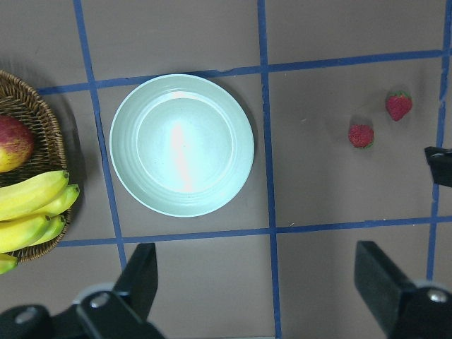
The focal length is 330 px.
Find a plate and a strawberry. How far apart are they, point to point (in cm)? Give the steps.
Plate: at (182, 144), depth: about 46.4 cm
Strawberry: at (399, 102), depth: about 42.1 cm
Gap in the image plane: about 28.8 cm
Depth gap = 46.4 - 42.1 = 4.3 cm
Straight-line distance = sqrt(gap in the image plane^2 + depth gap^2) = sqrt(28.8^2 + 4.3^2) = 29.1 cm
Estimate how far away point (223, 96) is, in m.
0.435
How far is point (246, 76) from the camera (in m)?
0.446
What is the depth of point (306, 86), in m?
0.447
